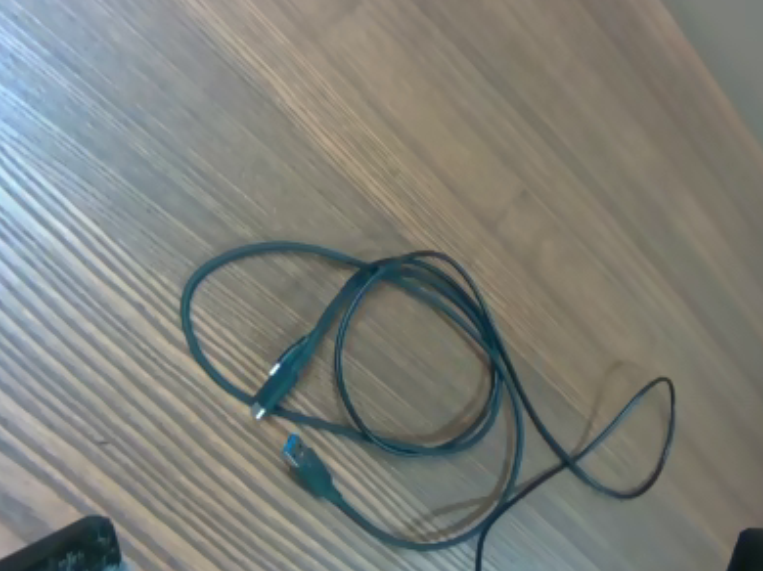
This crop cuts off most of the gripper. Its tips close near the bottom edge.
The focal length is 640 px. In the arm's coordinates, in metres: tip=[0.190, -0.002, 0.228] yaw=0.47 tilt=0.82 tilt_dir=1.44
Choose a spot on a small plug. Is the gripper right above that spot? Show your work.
Small plug: pixel (308, 468)
Spot straight below the gripper: (160, 484)
Gap right in the image: about 0.073 m
Gap up in the image: about 0.008 m
Image right, in the arm's axes = (cos(yaw), sin(yaw)) = (cos(0.47), sin(0.47)) = (0.892, 0.453)
Image up, in the arm's axes = (-sin(yaw), cos(yaw)) = (-0.453, 0.892)
Move = gap right * image right + gap up * image up = 0.073 * (0.892, 0.453) + 0.008 * (-0.453, 0.892) = (0.061, 0.040) m
New position = tip + move = (0.190, -0.002) + (0.061, 0.040) = (0.251, 0.038) m
Length of the move = sqrt(0.061^2 + 0.040^2) = 0.073 m
Lined up (within 0.02 m)? 0.073 >= 0.02, so no
